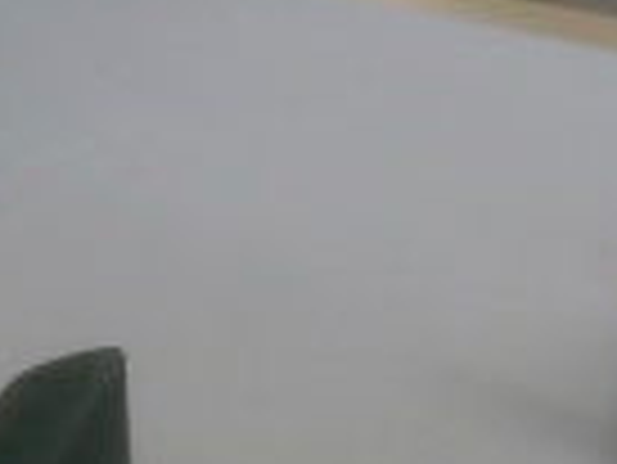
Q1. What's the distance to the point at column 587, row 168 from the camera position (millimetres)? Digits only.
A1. 361

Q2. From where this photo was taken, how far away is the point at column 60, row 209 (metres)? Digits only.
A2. 0.352

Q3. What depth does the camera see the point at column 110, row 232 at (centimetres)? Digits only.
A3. 33.7

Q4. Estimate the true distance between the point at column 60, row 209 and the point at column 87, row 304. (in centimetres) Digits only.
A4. 6.2

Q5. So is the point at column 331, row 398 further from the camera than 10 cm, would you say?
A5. Yes.

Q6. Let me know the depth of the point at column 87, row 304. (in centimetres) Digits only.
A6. 30.1

